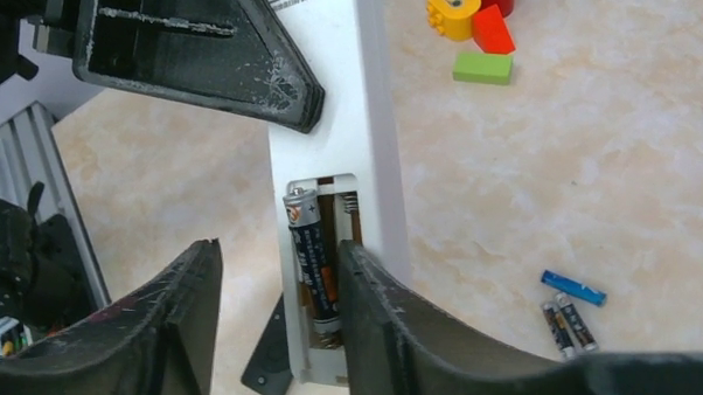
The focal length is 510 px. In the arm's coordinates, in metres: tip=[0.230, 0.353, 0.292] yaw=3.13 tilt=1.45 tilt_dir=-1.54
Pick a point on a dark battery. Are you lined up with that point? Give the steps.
Dark battery: at (301, 200)
Going straight down, the gripper lands at: (280, 255)
Error right in the image ≈ 0.010 m
Error up in the image ≈ 0.011 m
Image right, in the arm's axes = (cos(yaw), sin(yaw)) = (cos(3.13), sin(3.13)) = (-1.000, 0.012)
Image up, in the arm's axes = (-sin(yaw), cos(yaw)) = (-0.012, -1.000)
Move = error right * image right + error up * image up = 0.010 * (-1.000, 0.012) + 0.011 * (-0.012, -1.000) = (-0.010, -0.011) m
Target = tip + move = (0.230, 0.353) + (-0.010, -0.011) = (0.220, 0.342) m
Length of the move = sqrt((-0.010)^2 + (-0.011)^2) = 0.015 m
Lined up (within 0.02 m)? 0.015 < 0.02, so yes
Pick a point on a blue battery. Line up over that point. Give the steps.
Blue battery: at (552, 279)
Going straight down, the gripper lands at: (280, 255)
Error right in the image ≈ 0.124 m
Error up in the image ≈ 0.076 m, after correcting for the viewing angle (in raw pixels, the point is below the landing spot)
Image right, in the arm's axes = (cos(yaw), sin(yaw)) = (cos(3.13), sin(3.13)) = (-1.000, 0.012)
Image up, in the arm's axes = (-sin(yaw), cos(yaw)) = (-0.012, -1.000)
Move = error right * image right + error up * image up = 0.124 * (-1.000, 0.012) + 0.076 * (-0.012, -1.000) = (-0.125, -0.075) m
Target = tip + move = (0.230, 0.353) + (-0.125, -0.075) = (0.105, 0.278) m
Length of the move = sqrt((-0.125)^2 + (-0.075)^2) = 0.146 m
Already lined up (within 0.02 m)? 0.146 >= 0.02, so no
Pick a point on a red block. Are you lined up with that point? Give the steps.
Red block: at (491, 32)
Going straight down, the gripper lands at: (280, 255)
Error right in the image ≈ 0.129 m
Error up in the image ≈ 0.316 m
Image right, in the arm's axes = (cos(yaw), sin(yaw)) = (cos(3.13), sin(3.13)) = (-1.000, 0.012)
Image up, in the arm's axes = (-sin(yaw), cos(yaw)) = (-0.012, -1.000)
Move = error right * image right + error up * image up = 0.129 * (-1.000, 0.012) + 0.316 * (-0.012, -1.000) = (-0.133, -0.314) m
Target = tip + move = (0.230, 0.353) + (-0.133, -0.314) = (0.097, 0.039) m
Length of the move = sqrt((-0.133)^2 + (-0.314)^2) = 0.341 m
Lined up (within 0.02 m)? 0.341 >= 0.02, so no
